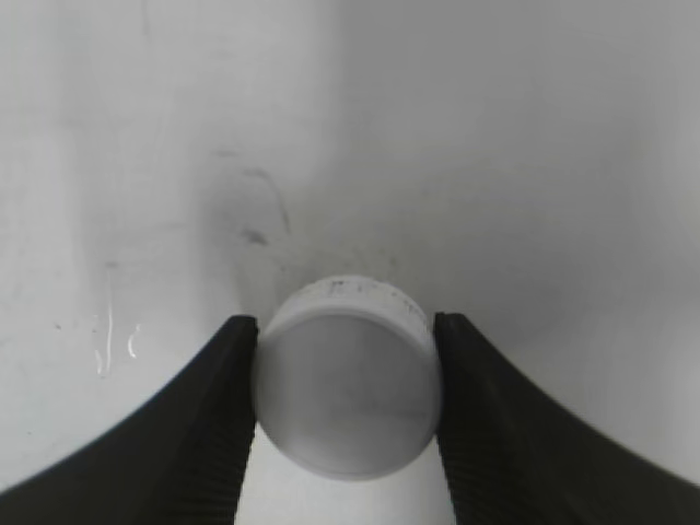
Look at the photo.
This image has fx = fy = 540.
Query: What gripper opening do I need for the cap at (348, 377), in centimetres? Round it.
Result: approximately 4 centimetres
